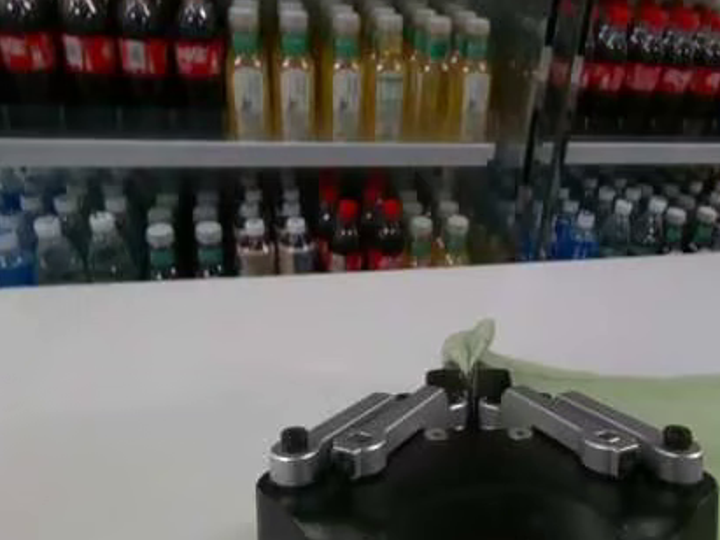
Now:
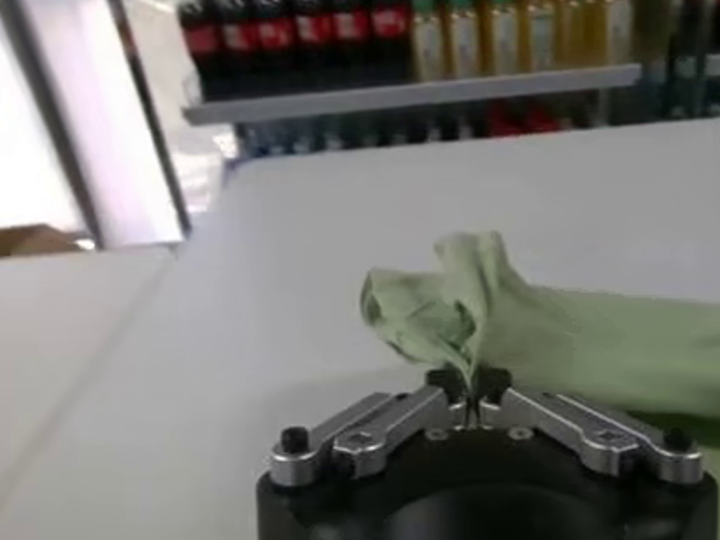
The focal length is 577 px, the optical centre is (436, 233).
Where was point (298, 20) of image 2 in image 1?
[64, 39]
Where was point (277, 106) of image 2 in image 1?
[24, 150]
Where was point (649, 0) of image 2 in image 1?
[506, 76]
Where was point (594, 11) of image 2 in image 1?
[449, 80]
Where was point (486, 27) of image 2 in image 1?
[323, 82]
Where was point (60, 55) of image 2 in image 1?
out of view
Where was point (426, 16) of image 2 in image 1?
[248, 59]
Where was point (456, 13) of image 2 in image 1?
[287, 60]
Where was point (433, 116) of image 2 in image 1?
[251, 174]
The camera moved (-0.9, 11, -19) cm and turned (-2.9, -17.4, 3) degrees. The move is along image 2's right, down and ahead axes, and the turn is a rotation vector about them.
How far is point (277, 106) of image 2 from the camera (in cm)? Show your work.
Same point in image 1: (24, 150)
Lens distortion: small
Without the rotation = (24, 150) rotated by (2.9, 17.4, -3) degrees = (241, 149)
Shift in y = 149 - 106 = 43 px
Pixels from centre = 149 - 233 = -84 px
Depth = (focal length * move down - pixels from centre * move ahead) / shift = (577 * 11 - (-84) * (-19)) / 43 = (6347 - 1596) / 43 = 4751 / 43 = 110.5 cm
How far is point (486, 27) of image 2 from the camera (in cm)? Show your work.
Same point in image 1: (323, 82)
Lens distortion: small
Without the rotation = (323, 82) rotated by (2.9, 17.4, -3) degrees = (491, 54)
Shift in y = 54 - 27 = 27 px
Pixels from centre = 54 - 233 = -179 px
Depth = (focal length * move down - pixels from centre * move ahead) / shift = (577 * 11 - (-179) * (-19)) / 27 = (6347 - 3401) / 27 = 2946 / 27 = 109.1 cm
